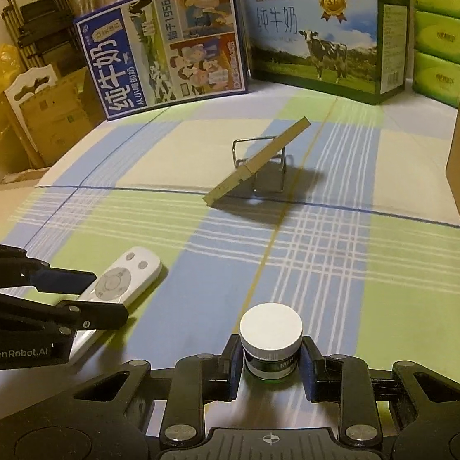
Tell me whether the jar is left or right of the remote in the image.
Right
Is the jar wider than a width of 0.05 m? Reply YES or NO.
NO
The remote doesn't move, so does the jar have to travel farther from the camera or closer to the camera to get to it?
Farther
